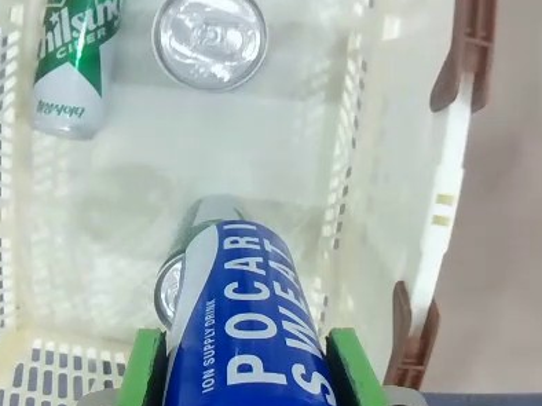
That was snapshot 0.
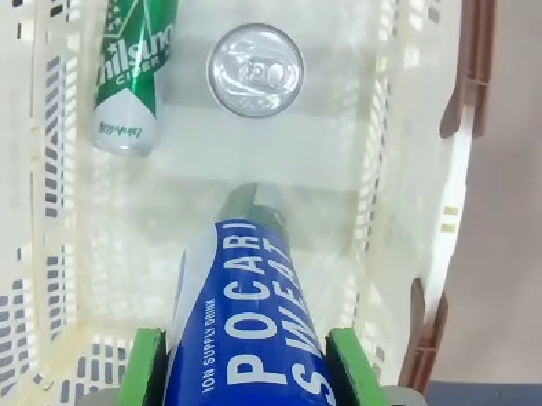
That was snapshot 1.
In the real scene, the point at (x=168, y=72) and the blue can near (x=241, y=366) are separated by 310mm, point to point.
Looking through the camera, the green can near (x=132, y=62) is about 332mm away.
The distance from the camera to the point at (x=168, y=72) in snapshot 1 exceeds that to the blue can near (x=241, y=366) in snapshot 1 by 266mm.
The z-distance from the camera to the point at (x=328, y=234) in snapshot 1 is 408mm.
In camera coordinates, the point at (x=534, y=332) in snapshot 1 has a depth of 430mm.
